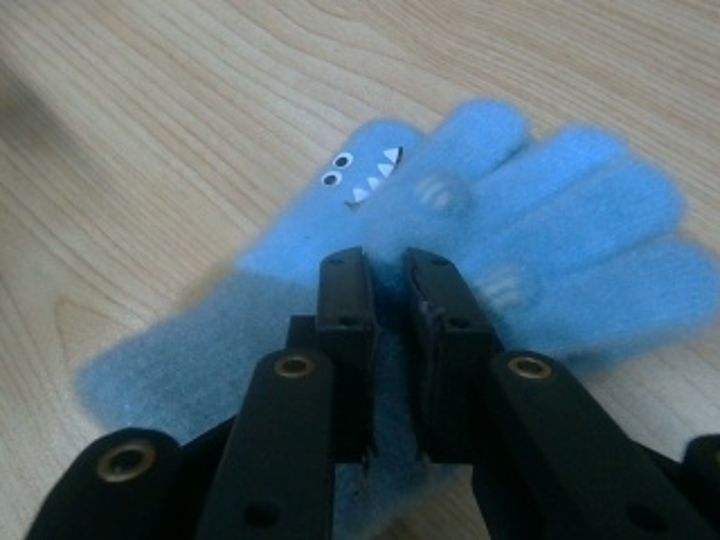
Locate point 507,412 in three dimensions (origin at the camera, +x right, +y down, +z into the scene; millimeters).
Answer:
(19, 18, 63)

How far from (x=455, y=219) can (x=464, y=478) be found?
5.3cm

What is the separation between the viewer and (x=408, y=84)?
155mm

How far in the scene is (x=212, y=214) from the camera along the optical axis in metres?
0.142

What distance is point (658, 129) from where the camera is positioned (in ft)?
0.468

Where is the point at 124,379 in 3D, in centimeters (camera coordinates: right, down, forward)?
(-6.2, 2.9, 12.5)

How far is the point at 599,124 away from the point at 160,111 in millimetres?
136

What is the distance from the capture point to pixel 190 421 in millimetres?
101

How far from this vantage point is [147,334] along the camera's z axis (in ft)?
0.424

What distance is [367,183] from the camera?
113 millimetres

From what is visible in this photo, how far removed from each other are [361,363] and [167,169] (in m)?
0.106

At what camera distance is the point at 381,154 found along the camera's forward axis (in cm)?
11.8

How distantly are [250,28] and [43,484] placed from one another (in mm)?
154

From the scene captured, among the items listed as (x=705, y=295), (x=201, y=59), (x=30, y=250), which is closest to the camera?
(x=705, y=295)

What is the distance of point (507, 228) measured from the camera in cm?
10.1

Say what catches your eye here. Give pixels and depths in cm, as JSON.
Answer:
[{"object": "blue gloves", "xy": [487, 226], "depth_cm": 10.1}]

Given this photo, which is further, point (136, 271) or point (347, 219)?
point (136, 271)

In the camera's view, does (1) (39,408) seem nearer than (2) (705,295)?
No
